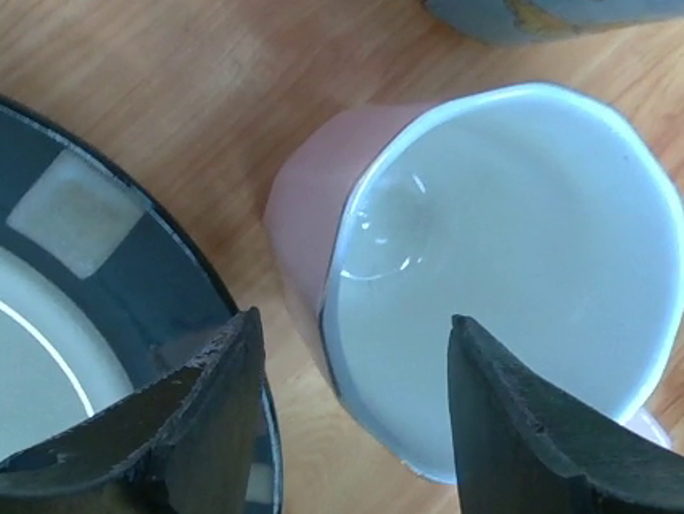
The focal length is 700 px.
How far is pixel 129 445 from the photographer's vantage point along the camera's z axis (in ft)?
0.27

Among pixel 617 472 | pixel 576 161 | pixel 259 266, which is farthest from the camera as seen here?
pixel 259 266

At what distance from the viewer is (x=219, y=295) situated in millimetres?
173

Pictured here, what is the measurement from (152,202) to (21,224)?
0.03m

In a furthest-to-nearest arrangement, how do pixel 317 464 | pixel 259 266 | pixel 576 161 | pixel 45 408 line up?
pixel 317 464 → pixel 259 266 → pixel 45 408 → pixel 576 161

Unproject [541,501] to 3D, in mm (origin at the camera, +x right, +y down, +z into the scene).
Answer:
(21, 26, 72)

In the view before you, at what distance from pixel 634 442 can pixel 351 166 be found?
0.07m

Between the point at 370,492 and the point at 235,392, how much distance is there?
0.573ft

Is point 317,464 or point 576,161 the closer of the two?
point 576,161

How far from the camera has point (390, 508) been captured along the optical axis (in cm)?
27.1

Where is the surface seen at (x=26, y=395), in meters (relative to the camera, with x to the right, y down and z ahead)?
(-0.081, 0.036, 0.181)

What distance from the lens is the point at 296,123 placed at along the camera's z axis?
0.23m

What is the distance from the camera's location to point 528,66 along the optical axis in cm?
25.1

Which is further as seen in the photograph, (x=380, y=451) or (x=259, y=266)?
(x=380, y=451)

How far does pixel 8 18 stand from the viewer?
0.669ft

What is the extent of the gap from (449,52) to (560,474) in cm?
19.7

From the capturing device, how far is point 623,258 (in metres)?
0.15

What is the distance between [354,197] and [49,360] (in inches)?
4.01

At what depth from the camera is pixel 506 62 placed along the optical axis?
0.25m

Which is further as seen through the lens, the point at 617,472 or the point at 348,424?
the point at 348,424

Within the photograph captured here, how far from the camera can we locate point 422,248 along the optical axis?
0.789 ft

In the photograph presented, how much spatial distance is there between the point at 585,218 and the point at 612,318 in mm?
24

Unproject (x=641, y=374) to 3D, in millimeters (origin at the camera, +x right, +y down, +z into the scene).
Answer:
(67, 26, 153)
